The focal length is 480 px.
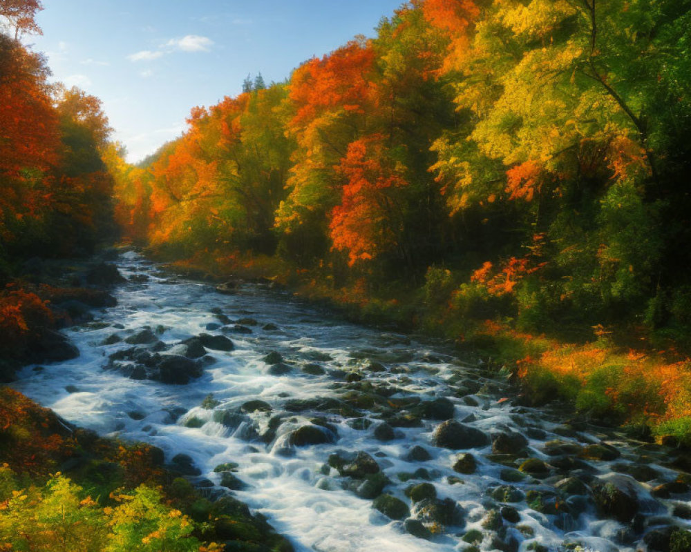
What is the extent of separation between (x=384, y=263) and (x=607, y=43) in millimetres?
16483

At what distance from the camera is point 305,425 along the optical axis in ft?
37.7

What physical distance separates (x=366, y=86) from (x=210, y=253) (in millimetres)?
26423

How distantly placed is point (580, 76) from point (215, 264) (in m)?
35.5

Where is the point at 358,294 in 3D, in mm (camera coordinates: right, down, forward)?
(781, 1101, 27828)

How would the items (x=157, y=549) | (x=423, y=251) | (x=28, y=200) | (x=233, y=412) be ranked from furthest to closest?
(x=423, y=251)
(x=28, y=200)
(x=233, y=412)
(x=157, y=549)

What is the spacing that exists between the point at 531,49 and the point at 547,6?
3.66 metres

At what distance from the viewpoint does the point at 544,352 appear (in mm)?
15758

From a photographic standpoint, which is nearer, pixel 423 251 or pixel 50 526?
pixel 50 526

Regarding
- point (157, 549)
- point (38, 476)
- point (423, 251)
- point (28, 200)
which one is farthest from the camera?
point (423, 251)

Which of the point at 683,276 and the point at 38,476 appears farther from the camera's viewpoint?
the point at 683,276

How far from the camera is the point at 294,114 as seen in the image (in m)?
31.5

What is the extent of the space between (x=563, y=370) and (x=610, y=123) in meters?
7.33

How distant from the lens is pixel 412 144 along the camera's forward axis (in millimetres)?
26703

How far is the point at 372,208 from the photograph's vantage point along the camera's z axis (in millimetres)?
24000

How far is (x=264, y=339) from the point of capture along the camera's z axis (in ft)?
69.0

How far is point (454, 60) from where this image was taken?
22297 mm

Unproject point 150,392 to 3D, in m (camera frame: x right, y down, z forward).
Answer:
(-5.79, 3.48, 14.25)

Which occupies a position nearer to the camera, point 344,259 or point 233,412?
point 233,412

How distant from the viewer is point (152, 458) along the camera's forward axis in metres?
10.0

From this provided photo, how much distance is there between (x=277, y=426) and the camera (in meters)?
11.9

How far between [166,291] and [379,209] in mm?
16978

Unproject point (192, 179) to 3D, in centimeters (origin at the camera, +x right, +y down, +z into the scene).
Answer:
(-1462, -920, 4584)
